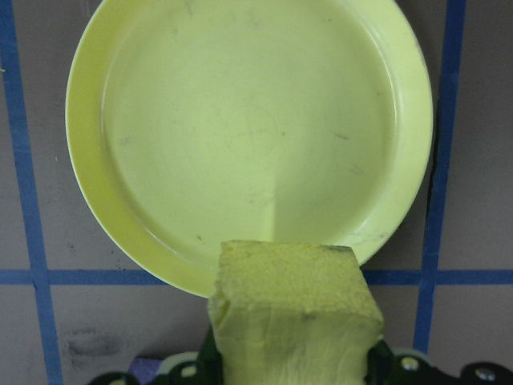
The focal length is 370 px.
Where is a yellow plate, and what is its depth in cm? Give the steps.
Position in the image: (227, 119)
Edge pixels: (69, 147), (429, 147)
Size in pixels = 429 − 69 = 360 px
Physical size ≈ 18.5 cm
Distance = focal length × physical size ÷ size in pixels = 370 × 18.5 ÷ 360 = 19.0 cm
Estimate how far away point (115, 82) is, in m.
0.20
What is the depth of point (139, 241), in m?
0.21
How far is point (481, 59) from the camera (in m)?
0.20
